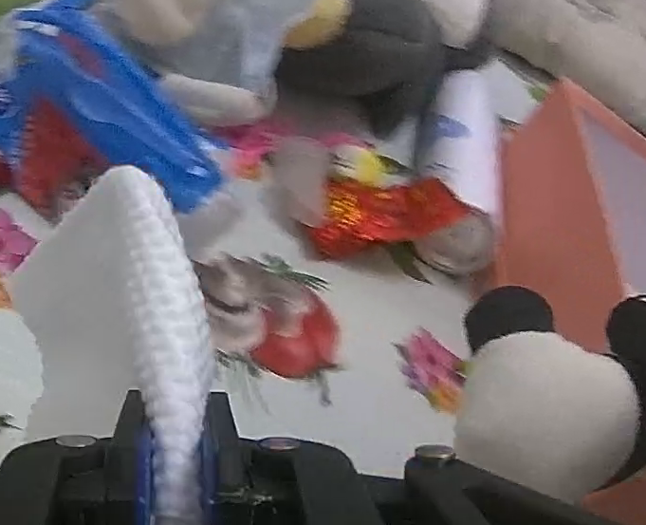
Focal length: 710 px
Q: distance camera the surface at 554,179
A: 0.454 metres
Q: Guess how far the surface at 346,393 is from the lens.
A: 0.365 metres
Q: the depth at the surface at 509,65?
A: 0.799 metres
Q: Which one is less deep in the scene, the surface at 535,244 or the surface at 31,504?
A: The surface at 31,504
Q: Could you estimate how far the surface at 127,298 is from the camera?
A: 0.147 metres
